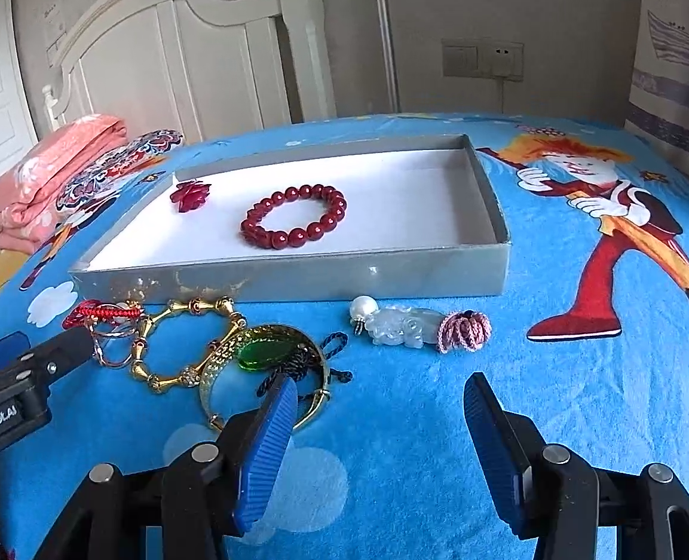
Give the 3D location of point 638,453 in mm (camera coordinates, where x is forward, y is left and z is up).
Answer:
(95, -110, -66)

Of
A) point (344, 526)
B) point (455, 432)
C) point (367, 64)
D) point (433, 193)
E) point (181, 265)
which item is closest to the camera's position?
point (344, 526)

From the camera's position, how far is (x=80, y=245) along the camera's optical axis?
1.128 ft

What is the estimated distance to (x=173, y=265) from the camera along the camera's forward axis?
196 millimetres

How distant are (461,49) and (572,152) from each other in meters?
0.479

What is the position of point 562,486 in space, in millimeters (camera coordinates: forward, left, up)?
(56, -43, -42)

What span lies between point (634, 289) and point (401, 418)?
5.91 inches

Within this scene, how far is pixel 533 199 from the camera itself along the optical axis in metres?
0.249

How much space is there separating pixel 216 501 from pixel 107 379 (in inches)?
6.18

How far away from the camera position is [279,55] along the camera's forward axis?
0.771 metres

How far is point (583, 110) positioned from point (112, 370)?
0.872 meters

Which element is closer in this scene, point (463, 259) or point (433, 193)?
point (463, 259)

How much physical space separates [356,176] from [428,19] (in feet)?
1.950

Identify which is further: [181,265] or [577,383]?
[181,265]

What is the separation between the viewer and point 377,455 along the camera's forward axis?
124 millimetres

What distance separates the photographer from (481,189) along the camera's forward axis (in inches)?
8.79

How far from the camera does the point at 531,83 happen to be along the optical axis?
0.624m

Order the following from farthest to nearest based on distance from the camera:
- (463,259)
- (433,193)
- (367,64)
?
(367,64), (433,193), (463,259)

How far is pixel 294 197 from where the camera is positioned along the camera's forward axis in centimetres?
29.2

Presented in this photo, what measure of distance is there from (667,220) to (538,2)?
24.11 inches

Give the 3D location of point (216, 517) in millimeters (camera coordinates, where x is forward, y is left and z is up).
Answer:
(63, 28, -49)

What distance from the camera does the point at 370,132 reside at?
42.7 cm

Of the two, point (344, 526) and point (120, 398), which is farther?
point (120, 398)
